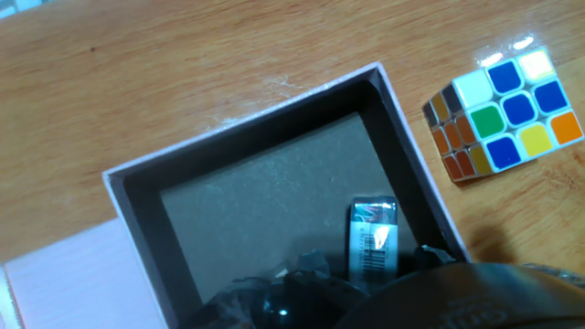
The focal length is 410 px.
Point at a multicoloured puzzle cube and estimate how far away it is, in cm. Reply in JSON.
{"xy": [500, 115], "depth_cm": 22.1}
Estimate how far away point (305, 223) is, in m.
0.267
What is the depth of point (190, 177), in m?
0.266
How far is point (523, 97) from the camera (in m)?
0.222
